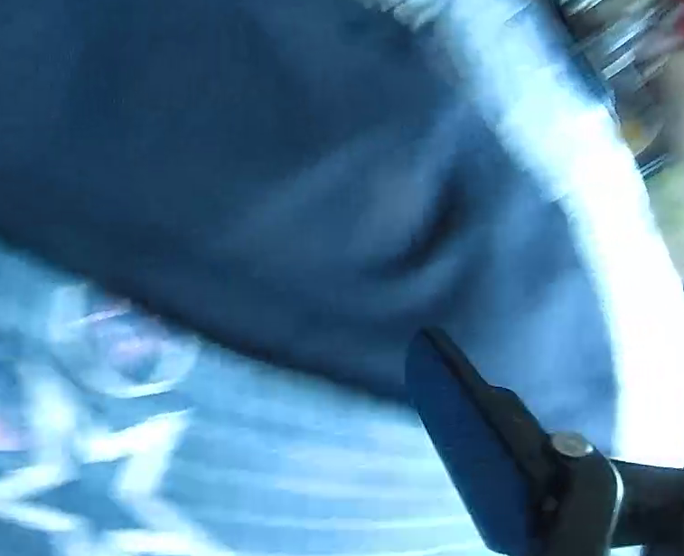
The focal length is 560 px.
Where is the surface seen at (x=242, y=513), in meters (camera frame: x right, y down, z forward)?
(-0.029, 0.081, 0.175)

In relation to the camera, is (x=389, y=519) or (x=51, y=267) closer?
(x=51, y=267)

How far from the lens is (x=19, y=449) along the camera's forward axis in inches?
5.14

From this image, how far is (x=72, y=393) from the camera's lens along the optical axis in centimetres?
14.9

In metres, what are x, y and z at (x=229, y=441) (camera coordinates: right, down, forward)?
(-0.035, 0.056, 0.182)

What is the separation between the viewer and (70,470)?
139mm

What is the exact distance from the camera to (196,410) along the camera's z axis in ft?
0.582

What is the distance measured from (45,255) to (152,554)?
3.93 inches

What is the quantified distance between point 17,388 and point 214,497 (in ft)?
0.236

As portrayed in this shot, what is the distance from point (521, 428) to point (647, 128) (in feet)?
6.034

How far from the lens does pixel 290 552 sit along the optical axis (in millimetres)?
183

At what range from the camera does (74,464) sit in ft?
0.462

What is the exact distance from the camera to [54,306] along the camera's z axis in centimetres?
15.4

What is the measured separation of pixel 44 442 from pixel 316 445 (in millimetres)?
104

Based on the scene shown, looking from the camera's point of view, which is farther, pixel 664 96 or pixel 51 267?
pixel 664 96

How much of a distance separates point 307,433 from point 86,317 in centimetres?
9.4

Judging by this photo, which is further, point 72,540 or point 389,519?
point 389,519

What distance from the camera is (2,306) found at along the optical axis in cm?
14.1

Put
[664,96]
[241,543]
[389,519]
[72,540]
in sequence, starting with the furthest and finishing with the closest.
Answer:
[664,96]
[389,519]
[241,543]
[72,540]

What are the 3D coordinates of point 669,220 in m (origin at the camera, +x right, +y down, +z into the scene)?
(1.124, -0.132, 1.642)

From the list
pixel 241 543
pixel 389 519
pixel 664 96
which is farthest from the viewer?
pixel 664 96

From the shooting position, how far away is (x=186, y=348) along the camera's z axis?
7.25 inches

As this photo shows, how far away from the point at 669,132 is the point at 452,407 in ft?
6.539
